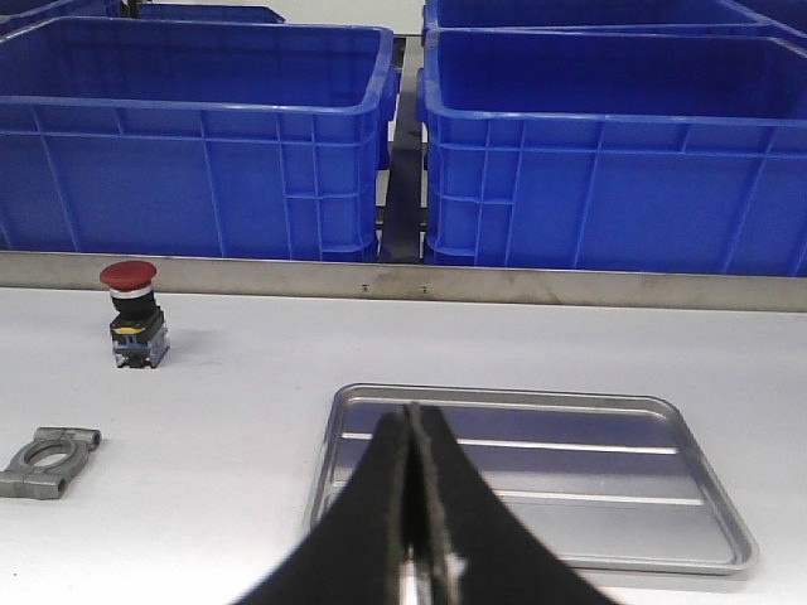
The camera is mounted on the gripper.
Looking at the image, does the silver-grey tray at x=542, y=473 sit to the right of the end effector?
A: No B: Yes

B

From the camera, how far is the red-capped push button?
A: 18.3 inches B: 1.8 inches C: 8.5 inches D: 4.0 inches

A

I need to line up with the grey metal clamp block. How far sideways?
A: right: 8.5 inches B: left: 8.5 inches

B

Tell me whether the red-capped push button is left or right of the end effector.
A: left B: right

A

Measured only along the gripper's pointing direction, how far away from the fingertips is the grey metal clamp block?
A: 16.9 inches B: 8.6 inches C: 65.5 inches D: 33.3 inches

B

